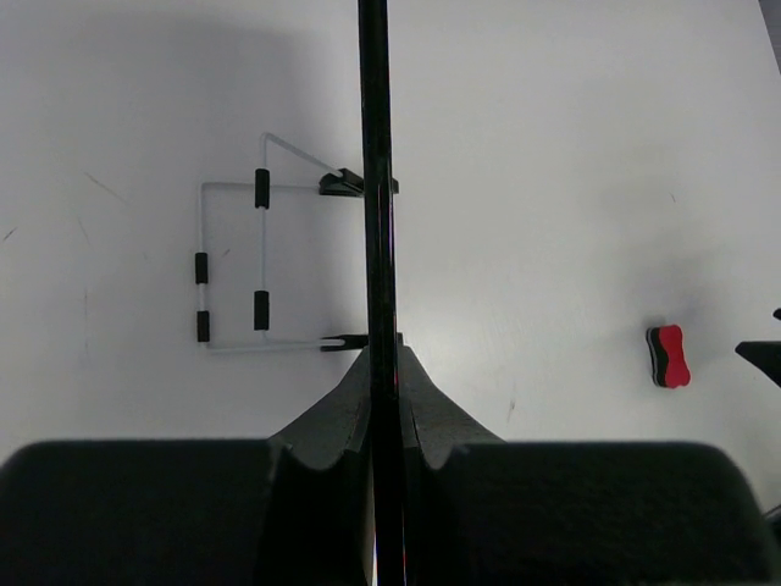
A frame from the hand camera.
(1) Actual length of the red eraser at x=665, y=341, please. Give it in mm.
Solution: Maybe 71 millimeters.
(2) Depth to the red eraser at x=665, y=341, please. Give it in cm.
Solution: It's 54.9 centimeters away.
